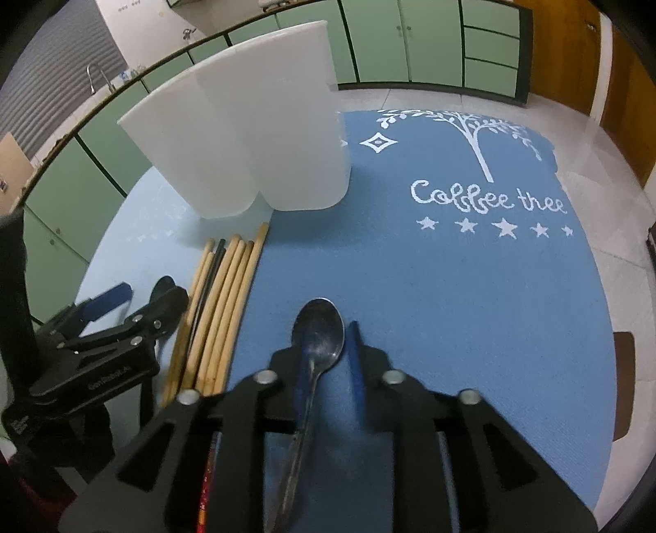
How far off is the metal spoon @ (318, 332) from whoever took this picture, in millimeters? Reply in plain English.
From the viewpoint of this photo, the metal spoon @ (318, 332) is 130 mm away.
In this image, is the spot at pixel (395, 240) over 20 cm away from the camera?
No.
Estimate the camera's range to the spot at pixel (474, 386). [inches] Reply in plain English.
The spot at pixel (474, 386) is at a depth of 4.0 in.
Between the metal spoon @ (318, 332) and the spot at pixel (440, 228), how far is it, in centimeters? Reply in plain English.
From the spot at pixel (440, 228) to the metal spoon @ (318, 332) it is 10.2 cm.
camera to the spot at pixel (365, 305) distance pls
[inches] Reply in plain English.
The spot at pixel (365, 305) appears at a camera distance of 5.5 in.
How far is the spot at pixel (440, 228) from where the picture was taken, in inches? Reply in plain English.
The camera is separated from the spot at pixel (440, 228) by 6.0 in.
